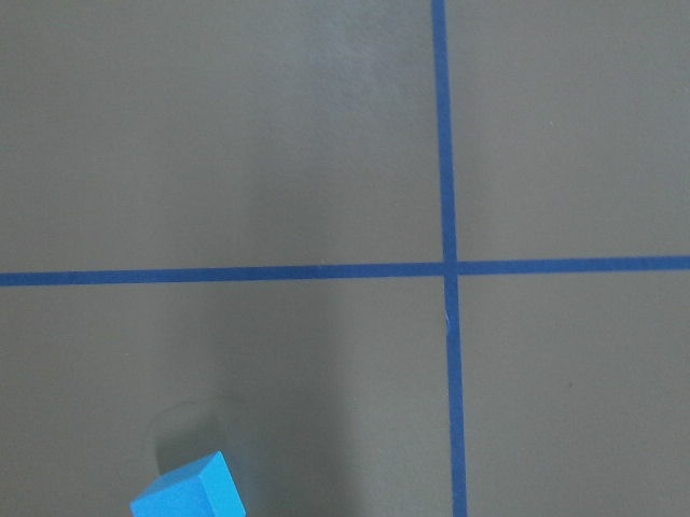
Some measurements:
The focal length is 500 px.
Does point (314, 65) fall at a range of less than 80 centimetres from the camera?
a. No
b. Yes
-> b. Yes
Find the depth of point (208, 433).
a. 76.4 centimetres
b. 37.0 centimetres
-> b. 37.0 centimetres
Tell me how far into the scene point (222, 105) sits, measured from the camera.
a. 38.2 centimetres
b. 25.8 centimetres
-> a. 38.2 centimetres
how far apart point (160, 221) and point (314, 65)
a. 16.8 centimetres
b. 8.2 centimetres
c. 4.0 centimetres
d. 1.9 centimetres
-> a. 16.8 centimetres
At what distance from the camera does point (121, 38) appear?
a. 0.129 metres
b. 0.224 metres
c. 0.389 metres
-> c. 0.389 metres
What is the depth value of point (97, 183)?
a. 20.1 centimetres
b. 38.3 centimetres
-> b. 38.3 centimetres
